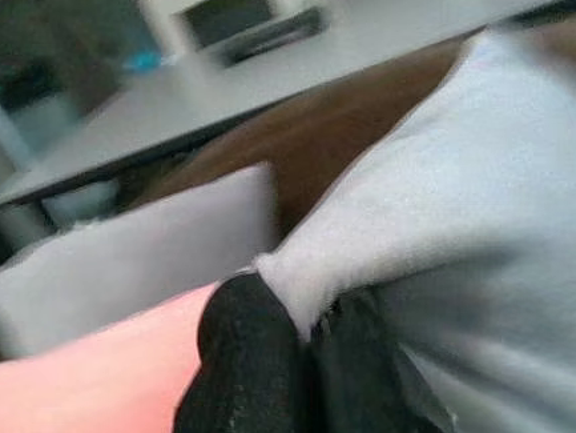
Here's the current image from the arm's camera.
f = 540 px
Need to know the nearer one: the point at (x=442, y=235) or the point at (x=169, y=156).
It's the point at (x=442, y=235).
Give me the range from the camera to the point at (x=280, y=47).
It's roughly 0.963m from the lens.
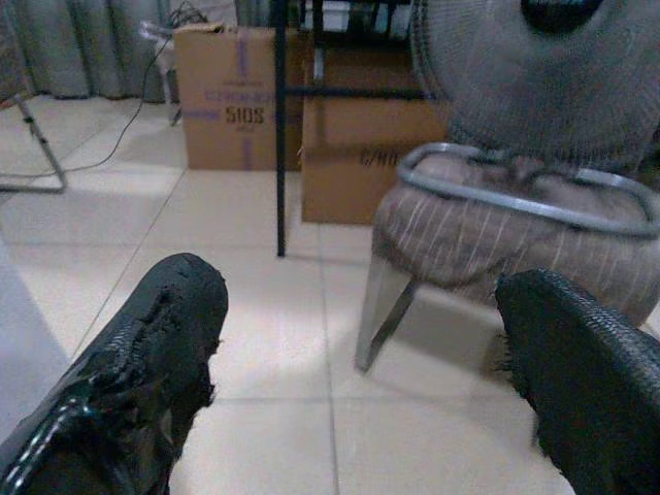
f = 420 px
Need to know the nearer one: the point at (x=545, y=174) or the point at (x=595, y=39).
It's the point at (x=595, y=39).
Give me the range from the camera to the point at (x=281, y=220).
It's roughly 1.144m from the lens.
